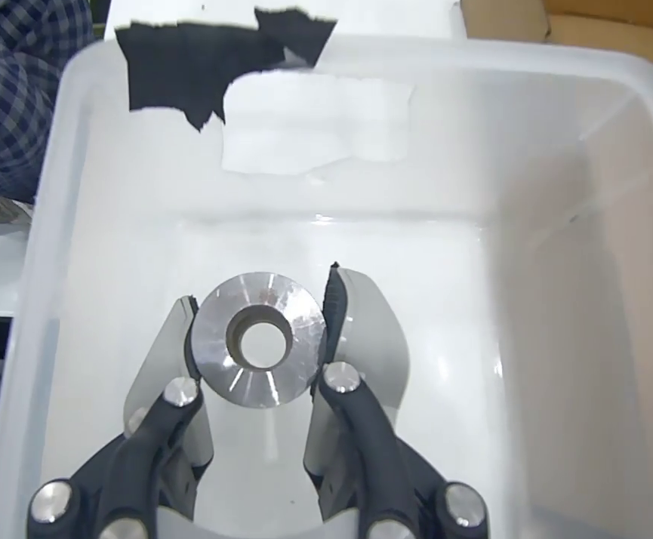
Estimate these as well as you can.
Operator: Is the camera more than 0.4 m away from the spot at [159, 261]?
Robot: No
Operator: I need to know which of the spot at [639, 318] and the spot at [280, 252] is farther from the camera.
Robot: spot at [280, 252]
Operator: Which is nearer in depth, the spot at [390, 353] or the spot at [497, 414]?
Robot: spot at [390, 353]
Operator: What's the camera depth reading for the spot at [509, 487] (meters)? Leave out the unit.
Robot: 0.172
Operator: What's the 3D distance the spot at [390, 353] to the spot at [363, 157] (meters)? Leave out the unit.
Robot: 0.095
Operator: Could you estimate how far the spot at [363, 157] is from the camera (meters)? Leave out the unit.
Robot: 0.163
